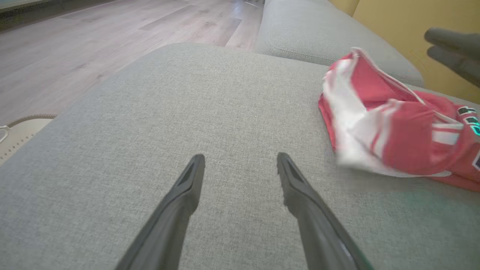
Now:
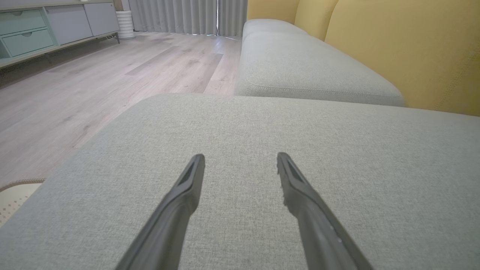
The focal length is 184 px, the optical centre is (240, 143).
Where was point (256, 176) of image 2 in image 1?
[278, 118]
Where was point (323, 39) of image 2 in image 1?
[351, 14]
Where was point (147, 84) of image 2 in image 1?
[161, 41]
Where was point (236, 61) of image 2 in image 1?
[255, 29]
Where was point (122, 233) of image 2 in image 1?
[153, 146]
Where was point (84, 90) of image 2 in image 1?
[97, 39]
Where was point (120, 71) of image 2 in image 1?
[134, 25]
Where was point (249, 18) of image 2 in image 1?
out of view
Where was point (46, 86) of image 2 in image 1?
[59, 32]
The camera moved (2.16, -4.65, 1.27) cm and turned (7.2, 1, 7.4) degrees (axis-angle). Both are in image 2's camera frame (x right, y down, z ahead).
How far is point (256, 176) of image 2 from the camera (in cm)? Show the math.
In image 1: (278, 118)
Lens distortion: small
With the camera's turn undone = (278, 118) rotated by (-7.2, -1, -7.4) degrees = (272, 137)
Parallax in y = 137 − 176 = -39 px
Pixels from centre = 137 − 143 = -6 px
Depth = (focal length × move down − pixels from centre × move ahead) ÷ parallax = (184 × (-4.65) − (-6) × 1.27) ÷ (-39) = (-855.6 − (-7.62)) ÷ (-39) = -847.98 ÷ (-39) = 21.7 cm
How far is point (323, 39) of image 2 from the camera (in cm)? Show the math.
In image 1: (351, 14)
Lens distortion: too large to triangulate
Depth by eye ≈ 144.6 cm
